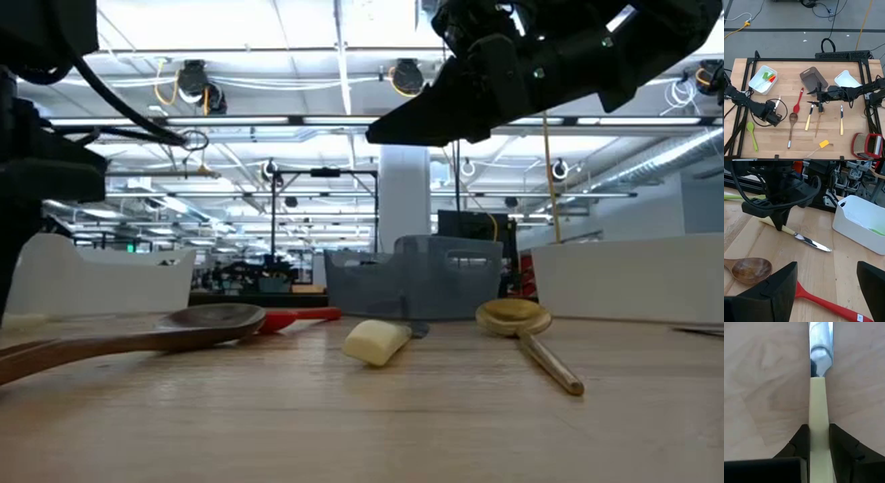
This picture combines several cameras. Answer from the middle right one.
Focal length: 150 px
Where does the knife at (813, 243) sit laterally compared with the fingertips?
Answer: Left by 1.1 centimetres.
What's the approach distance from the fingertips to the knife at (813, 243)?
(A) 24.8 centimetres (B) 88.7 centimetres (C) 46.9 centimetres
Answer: A
